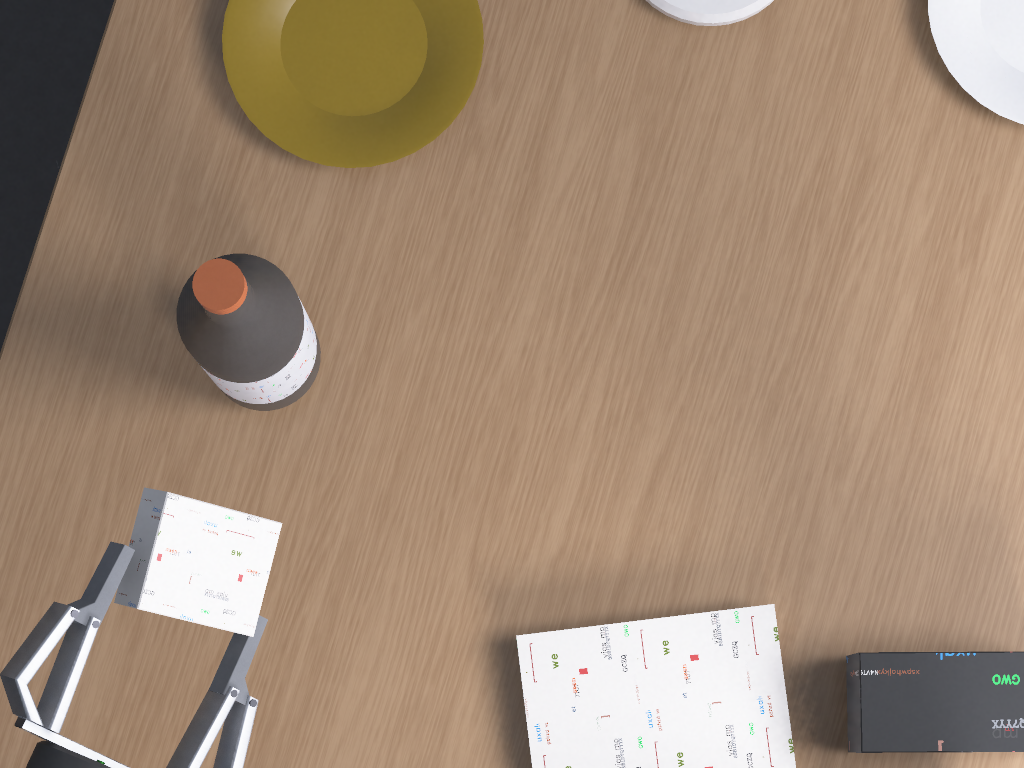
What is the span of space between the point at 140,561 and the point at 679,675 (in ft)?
1.364

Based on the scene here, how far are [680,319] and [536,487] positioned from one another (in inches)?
5.94

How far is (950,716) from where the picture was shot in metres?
1.825

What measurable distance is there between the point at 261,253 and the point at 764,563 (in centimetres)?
40.1

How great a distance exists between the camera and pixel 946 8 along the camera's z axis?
1946mm

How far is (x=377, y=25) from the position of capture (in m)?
1.956

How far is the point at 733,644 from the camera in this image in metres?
1.882

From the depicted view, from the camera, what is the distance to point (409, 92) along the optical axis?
6.398 feet

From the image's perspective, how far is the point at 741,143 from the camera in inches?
76.75

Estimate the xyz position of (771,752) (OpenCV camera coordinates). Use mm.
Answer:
(171, 243, 1873)

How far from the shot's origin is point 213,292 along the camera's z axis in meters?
1.633

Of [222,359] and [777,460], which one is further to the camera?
[777,460]

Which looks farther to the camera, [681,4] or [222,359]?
[681,4]

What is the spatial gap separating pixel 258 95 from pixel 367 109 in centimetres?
7.5

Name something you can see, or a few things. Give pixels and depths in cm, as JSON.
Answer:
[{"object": "bottle", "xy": [249, 331], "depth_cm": 170.4}]

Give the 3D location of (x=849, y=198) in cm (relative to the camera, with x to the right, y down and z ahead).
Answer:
(23.1, -12.7, 194.4)

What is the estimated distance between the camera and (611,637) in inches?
74.13
